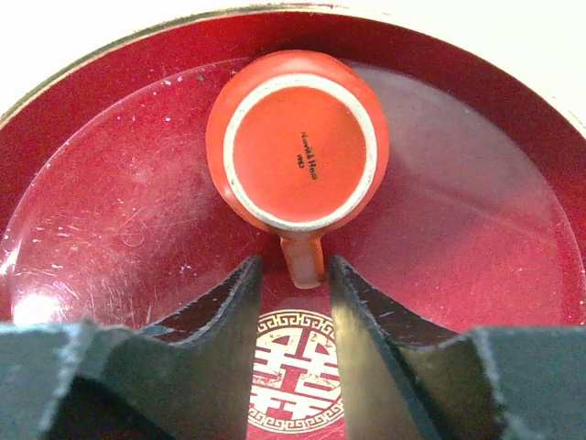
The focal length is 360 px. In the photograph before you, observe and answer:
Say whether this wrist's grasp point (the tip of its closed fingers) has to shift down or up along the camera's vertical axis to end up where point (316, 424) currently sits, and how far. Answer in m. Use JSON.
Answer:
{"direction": "down", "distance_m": 0.085}

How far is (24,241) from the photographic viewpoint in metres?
0.15

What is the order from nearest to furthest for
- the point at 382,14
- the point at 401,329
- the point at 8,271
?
the point at 401,329, the point at 382,14, the point at 8,271

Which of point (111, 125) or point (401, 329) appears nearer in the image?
point (401, 329)

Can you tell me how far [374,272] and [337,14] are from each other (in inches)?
3.95

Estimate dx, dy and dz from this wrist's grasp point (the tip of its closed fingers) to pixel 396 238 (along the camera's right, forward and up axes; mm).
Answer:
(44, 3, 10)

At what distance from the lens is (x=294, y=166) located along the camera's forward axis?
0.299 feet

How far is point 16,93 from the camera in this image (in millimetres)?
136

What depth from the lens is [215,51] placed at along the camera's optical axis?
124mm

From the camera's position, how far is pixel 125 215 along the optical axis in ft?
0.48

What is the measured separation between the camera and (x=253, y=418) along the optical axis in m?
0.10

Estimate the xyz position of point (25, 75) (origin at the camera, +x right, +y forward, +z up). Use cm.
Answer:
(-10.3, 13.4, 5.6)

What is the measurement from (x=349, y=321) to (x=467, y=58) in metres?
0.09

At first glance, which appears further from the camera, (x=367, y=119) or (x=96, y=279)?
(x=96, y=279)

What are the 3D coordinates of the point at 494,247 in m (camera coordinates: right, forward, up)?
(0.085, 0.153, -0.011)

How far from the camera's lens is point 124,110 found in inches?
5.28

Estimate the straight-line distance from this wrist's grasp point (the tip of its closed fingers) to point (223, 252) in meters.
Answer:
0.03

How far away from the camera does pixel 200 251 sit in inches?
5.99

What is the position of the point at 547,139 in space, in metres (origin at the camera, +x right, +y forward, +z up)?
(0.091, 0.129, 0.030)

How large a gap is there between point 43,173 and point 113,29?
6.2cm

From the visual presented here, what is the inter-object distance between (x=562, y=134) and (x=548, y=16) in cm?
4.8

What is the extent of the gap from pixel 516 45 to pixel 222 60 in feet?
0.37

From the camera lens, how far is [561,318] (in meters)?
0.16

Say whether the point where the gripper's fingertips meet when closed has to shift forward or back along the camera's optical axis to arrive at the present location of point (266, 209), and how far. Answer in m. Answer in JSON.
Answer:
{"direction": "back", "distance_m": 0.057}

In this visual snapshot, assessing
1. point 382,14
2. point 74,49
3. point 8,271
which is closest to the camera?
point 382,14

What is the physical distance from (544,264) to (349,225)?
0.290ft

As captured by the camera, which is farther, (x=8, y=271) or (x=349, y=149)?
(x=8, y=271)
